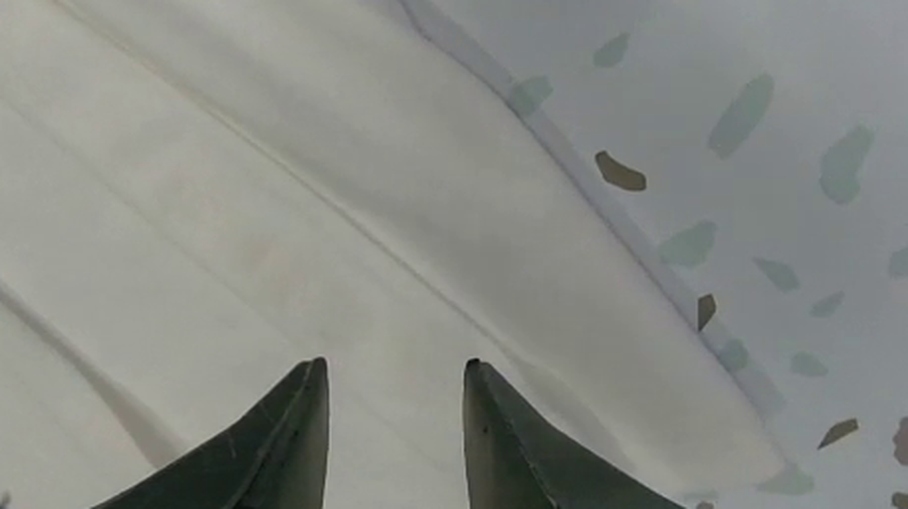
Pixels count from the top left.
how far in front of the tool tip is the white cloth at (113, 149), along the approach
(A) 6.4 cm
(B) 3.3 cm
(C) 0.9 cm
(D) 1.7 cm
A

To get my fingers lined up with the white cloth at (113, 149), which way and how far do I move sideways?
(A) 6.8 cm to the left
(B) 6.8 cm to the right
A

